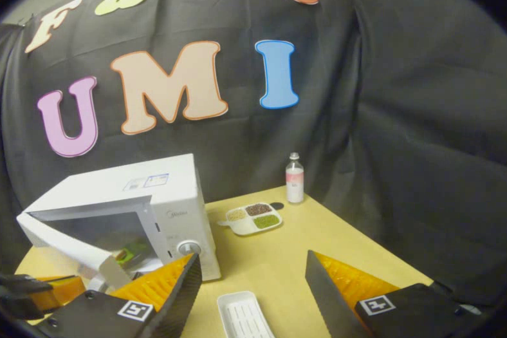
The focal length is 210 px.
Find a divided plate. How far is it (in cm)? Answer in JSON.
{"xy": [252, 218], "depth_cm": 60.7}
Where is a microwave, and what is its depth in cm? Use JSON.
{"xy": [159, 192], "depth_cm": 31.9}
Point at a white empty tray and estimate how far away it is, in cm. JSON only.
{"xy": [246, 321], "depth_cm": 26.7}
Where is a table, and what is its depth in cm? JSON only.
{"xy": [287, 256], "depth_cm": 44.7}
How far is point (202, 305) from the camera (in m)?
0.322
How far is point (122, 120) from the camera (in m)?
0.555
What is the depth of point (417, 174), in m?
0.588
